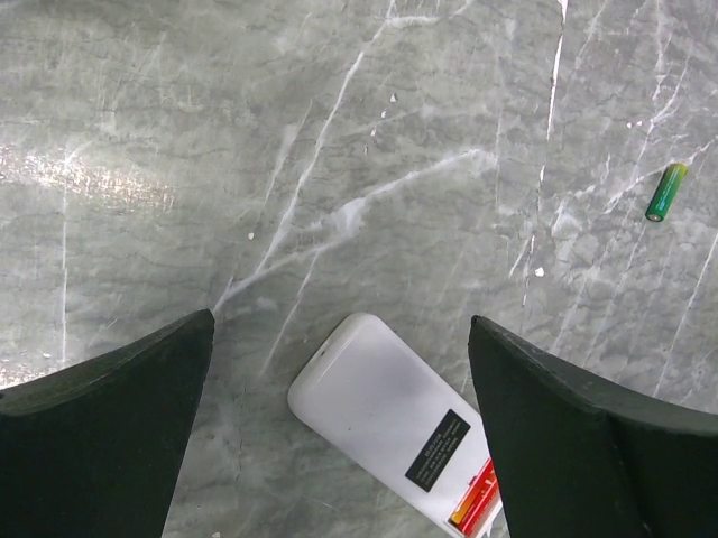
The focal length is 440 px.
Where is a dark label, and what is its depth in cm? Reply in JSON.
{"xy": [424, 471], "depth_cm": 20.1}
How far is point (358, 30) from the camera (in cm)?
20.0
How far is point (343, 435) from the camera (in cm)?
18.4
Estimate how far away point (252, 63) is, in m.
0.181
